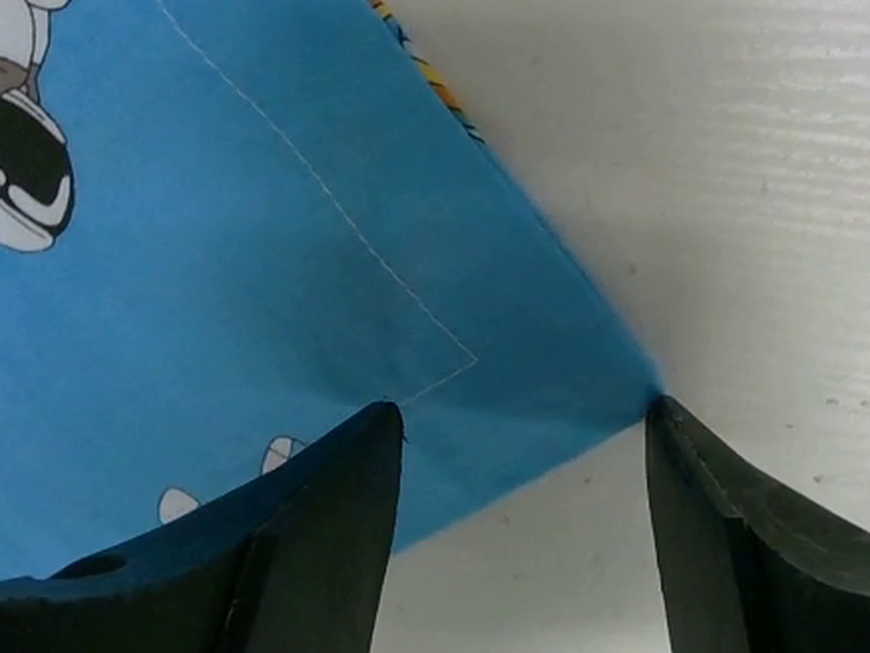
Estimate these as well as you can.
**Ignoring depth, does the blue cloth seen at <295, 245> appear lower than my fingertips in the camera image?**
No.

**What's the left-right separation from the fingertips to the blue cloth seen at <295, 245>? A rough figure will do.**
It's 4 cm left.

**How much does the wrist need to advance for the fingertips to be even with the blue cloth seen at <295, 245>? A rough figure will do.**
It's 2 cm.

